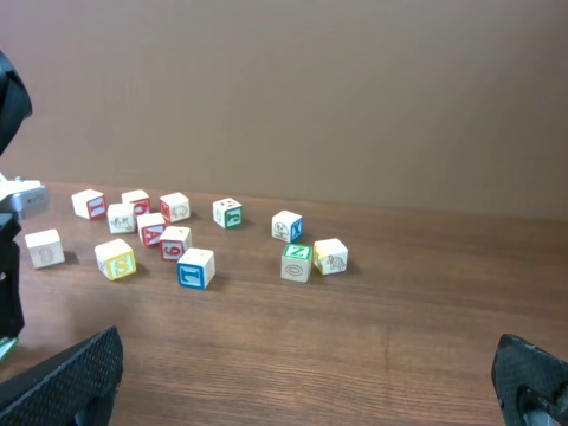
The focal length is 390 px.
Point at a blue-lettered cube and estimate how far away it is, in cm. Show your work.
Location: (195, 268)
Endpoints: (192, 288), (199, 248)
Apparent span = √((199 - 192)² + (288 - 248)²) = 41 px
Actual span ≈ 4.3 cm
Depth = focal length · actual span / apparent span = 390 · 4.3 / 41 = 40.9 cm
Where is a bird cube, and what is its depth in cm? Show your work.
Location: (116, 260)
Endpoints: (109, 241), (121, 277)
Apparent span = √((121 - 109)² + (277 - 241)²) = 38 px
Actual span ≈ 4.2 cm
Depth = focal length · actual span / apparent span = 390 · 4.2 / 38 = 43.1 cm
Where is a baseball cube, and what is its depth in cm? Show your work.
Location: (90, 205)
Endpoints: (73, 208), (104, 201)
Apparent span = √((104 - 73)² + (208 - 201)²) = 32 px
Actual span ≈ 4.4 cm
Depth = focal length · actual span / apparent span = 390 · 4.4 / 32 = 53.6 cm
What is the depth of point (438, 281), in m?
0.455
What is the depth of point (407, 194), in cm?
63.2
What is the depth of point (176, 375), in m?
0.311
